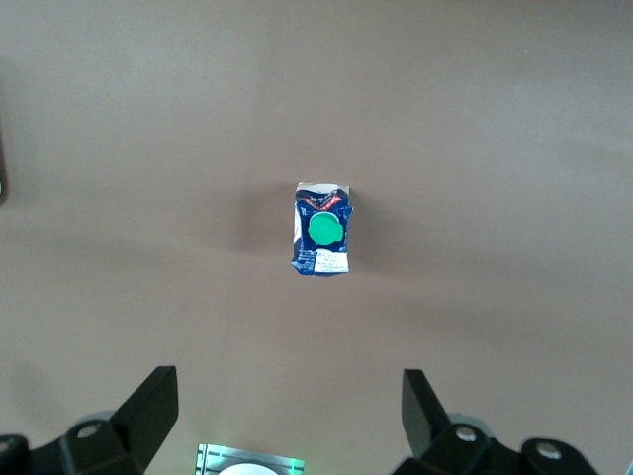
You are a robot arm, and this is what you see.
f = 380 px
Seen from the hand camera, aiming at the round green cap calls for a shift up.
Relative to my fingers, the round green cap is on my right.
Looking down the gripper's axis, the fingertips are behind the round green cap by 0.229 m.
